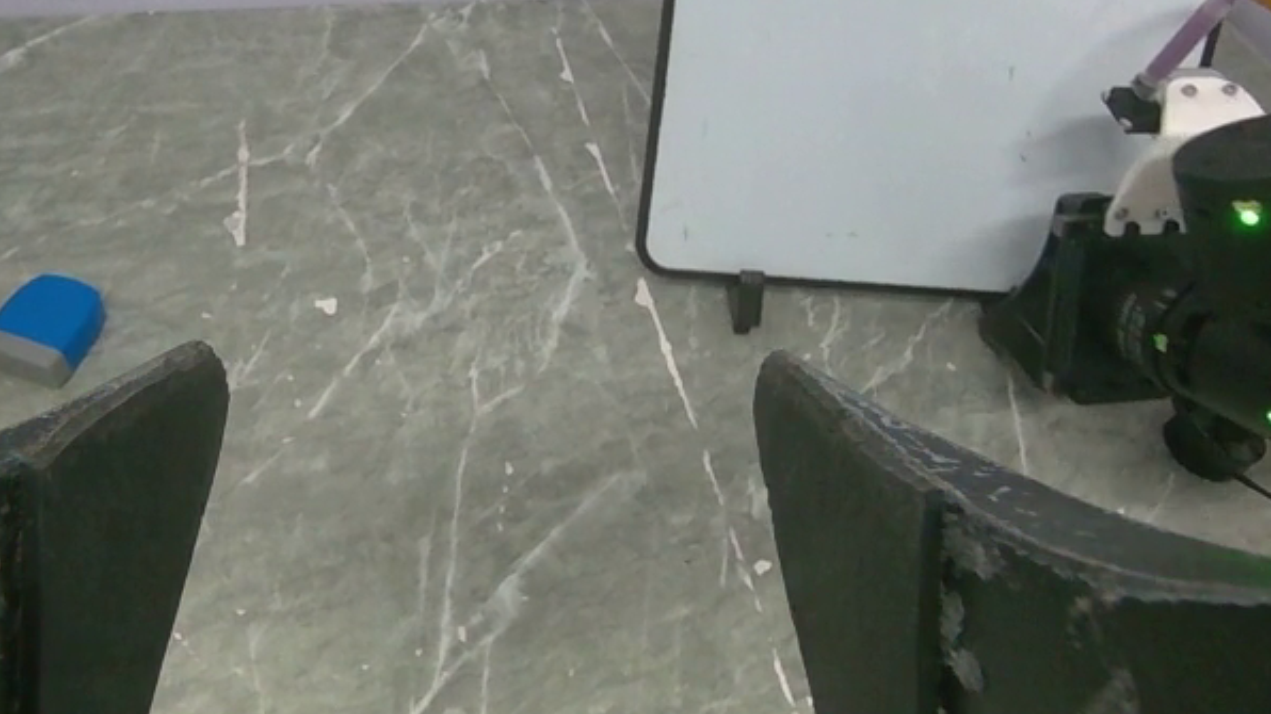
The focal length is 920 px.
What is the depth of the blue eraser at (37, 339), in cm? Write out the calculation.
Actual size ≈ 5.5 cm
Opposite edges: (9, 374), (84, 284)
Apparent size = √((84 - 9)² + (374 - 284)²) = 117 px
Depth = focal length · actual size / apparent size = 920 · 5.5 / 117 = 43.2 cm
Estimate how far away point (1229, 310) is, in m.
0.333
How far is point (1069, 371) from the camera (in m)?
0.435
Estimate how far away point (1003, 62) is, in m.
0.478
